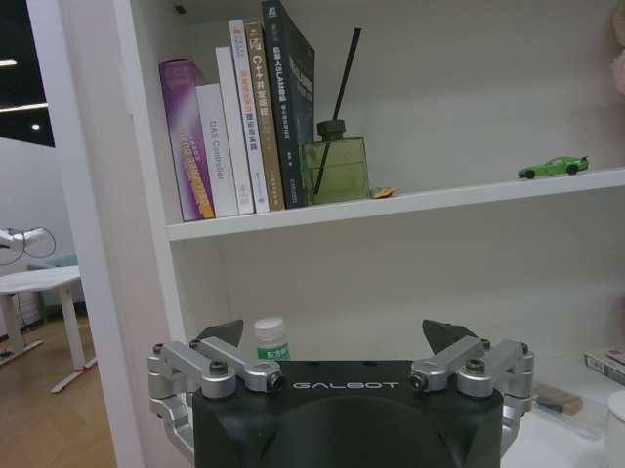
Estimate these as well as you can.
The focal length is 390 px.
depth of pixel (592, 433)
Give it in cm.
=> Pixel (592, 433) sits about 50.8 centimetres away.
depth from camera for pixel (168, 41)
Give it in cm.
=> The depth is 53.1 centimetres.
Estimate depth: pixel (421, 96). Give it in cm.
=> 66.5 centimetres, roughly.
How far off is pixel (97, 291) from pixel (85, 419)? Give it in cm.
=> ~197.2 centimetres
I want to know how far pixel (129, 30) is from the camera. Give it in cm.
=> About 41.9 centimetres from the camera.
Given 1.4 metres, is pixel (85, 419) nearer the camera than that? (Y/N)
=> N
